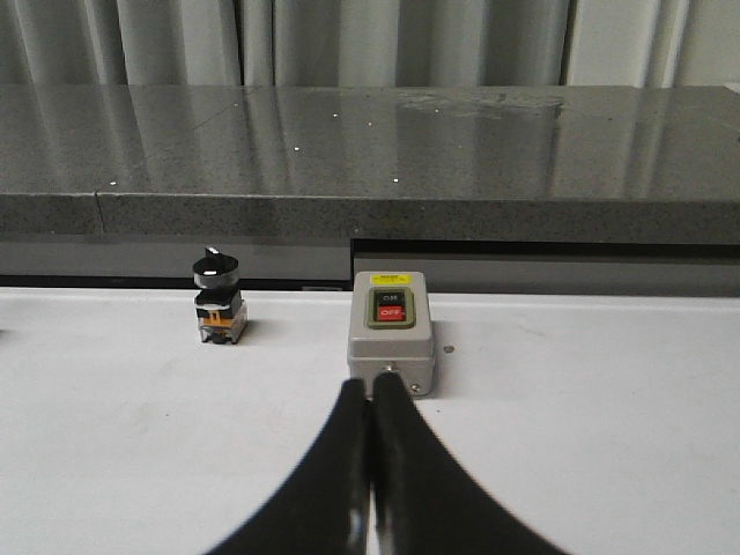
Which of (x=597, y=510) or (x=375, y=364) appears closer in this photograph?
(x=597, y=510)

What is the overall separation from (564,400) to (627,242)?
0.558 ft

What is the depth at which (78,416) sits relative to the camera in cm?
38.5

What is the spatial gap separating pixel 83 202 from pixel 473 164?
0.368 meters

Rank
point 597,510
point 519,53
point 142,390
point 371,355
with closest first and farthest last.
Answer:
point 597,510 → point 371,355 → point 142,390 → point 519,53

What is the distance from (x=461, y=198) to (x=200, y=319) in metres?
0.237

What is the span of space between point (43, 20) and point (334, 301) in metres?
0.928

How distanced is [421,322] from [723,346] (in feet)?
0.825

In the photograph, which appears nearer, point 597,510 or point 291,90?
point 597,510

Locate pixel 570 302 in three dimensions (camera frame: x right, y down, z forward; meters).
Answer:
(0.185, 0.035, 0.517)

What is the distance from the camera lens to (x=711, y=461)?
0.343m

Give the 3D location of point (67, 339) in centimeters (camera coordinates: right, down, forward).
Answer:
(-24.5, 6.2, 47.0)

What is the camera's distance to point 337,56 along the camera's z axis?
1.110 meters

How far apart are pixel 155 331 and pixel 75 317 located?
0.080m

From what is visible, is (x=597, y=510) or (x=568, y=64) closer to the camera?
(x=597, y=510)

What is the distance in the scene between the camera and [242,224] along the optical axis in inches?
19.89

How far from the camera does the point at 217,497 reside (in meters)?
0.324

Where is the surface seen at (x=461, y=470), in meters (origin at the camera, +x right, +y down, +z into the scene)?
(0.013, 0.028, 0.077)

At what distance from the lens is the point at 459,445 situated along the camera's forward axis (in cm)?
35.8

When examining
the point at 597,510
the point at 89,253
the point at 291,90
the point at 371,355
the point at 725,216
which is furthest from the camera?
the point at 291,90

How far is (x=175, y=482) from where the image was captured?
0.333m

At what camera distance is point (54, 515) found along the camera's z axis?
1.028 feet

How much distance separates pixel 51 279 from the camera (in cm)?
55.5
